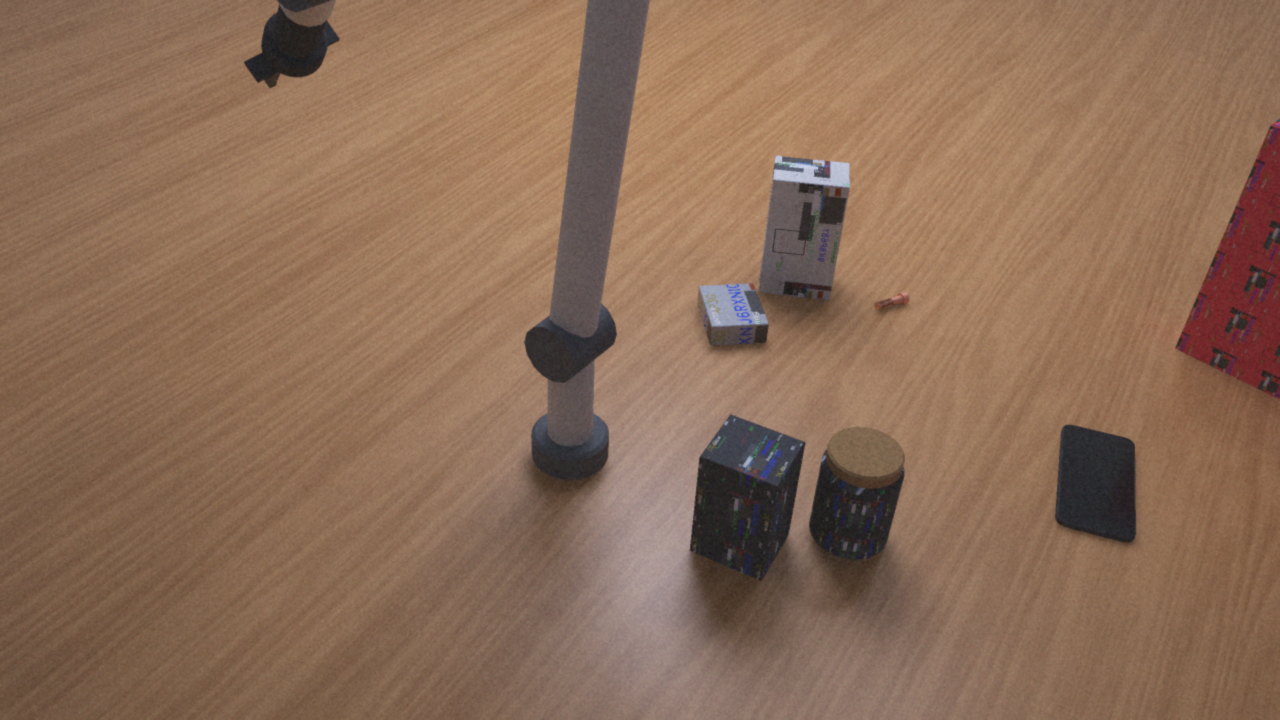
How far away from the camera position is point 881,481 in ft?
3.353

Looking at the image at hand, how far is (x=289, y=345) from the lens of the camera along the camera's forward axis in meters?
1.309

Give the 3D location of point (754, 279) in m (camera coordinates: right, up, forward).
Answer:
(0.148, 0.104, 1.458)

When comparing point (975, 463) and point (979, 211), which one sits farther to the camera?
point (979, 211)

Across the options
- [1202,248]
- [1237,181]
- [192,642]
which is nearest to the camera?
[192,642]

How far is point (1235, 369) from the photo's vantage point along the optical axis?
1334 millimetres

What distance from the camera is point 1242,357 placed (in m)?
1.322

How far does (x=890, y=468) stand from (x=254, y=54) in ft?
4.614

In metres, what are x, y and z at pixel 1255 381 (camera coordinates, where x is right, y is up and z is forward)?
(0.721, -0.025, 1.322)

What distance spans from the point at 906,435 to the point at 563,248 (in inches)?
18.35

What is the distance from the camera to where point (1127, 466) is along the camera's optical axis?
119.7 cm

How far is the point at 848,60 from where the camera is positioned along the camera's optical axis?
201.5 centimetres

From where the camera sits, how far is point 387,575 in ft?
3.440

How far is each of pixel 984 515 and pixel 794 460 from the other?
25.6 centimetres

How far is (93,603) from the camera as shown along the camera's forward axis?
3.310 ft

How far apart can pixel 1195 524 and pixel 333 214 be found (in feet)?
3.667

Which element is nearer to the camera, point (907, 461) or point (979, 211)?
point (907, 461)

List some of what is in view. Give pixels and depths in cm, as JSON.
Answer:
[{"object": "box", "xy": [732, 314], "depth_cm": 134.6}, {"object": "phone", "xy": [1096, 483], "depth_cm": 117.5}]
